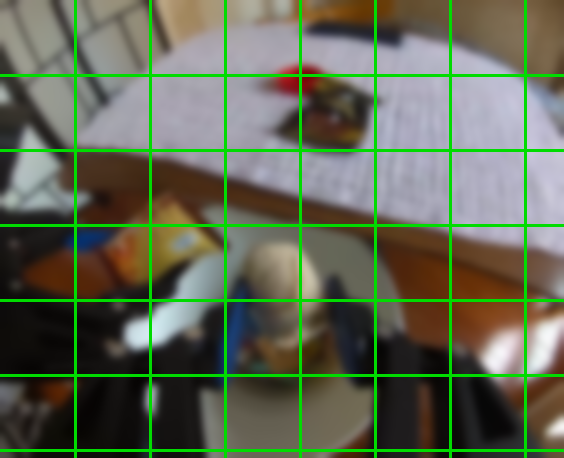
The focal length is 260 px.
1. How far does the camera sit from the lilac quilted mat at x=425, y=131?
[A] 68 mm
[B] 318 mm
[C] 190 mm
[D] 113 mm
C
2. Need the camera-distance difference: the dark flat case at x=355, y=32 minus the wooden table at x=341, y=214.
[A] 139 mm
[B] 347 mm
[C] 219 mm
A
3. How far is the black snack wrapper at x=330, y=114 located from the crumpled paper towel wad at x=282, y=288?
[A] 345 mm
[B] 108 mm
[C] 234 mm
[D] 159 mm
D
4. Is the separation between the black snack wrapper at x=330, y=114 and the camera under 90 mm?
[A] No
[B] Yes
A
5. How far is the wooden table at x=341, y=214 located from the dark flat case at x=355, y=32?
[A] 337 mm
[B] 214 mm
A
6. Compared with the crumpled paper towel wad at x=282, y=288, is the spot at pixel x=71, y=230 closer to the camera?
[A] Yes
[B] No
B
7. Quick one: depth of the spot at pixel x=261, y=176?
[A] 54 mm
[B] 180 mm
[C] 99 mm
B
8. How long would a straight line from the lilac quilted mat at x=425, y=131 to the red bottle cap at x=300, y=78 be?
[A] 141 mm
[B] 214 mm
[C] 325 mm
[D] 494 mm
A
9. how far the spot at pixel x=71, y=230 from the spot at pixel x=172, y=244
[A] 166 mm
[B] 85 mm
B
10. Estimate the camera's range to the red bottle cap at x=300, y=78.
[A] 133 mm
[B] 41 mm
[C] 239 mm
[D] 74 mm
C
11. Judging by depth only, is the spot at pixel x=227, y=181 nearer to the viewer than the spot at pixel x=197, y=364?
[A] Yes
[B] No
B
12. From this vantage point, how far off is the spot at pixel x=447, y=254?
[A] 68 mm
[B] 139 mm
B
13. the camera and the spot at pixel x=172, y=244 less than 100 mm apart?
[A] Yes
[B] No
B
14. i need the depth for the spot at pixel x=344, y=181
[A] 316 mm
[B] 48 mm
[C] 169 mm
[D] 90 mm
C
